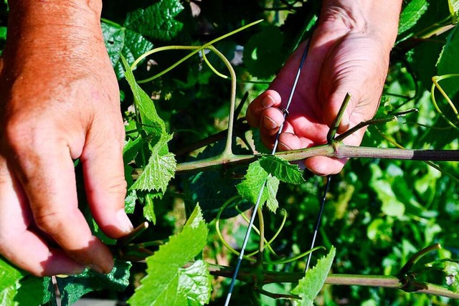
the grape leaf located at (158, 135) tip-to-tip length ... 0.10 meters
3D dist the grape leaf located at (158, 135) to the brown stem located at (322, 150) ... 0.12 meters
